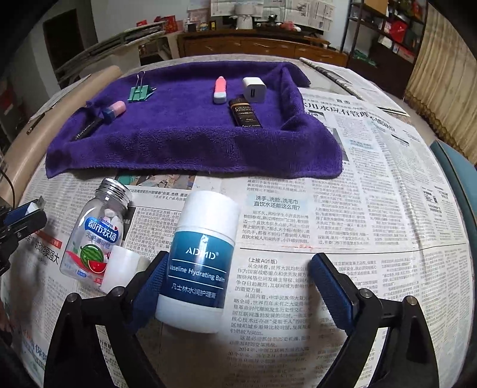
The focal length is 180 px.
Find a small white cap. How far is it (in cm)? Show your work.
Position in the image: (211, 210)
Endpoints: (183, 207), (238, 220)
Size in the image = sqrt((238 - 183)**2 + (220 - 207)**2) = 57 px
True size ~ 3.2 cm
Distance from the camera = focal length * true size / size in the image = 180 * 3.2 / 57 = 10.1 cm
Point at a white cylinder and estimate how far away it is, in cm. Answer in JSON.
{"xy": [191, 299], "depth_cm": 7.6}
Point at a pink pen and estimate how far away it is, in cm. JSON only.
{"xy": [219, 93], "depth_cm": 20.0}
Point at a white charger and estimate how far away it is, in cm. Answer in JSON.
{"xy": [254, 87], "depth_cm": 19.0}
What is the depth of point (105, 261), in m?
0.094
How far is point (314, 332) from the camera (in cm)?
9.0
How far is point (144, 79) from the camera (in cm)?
24.5
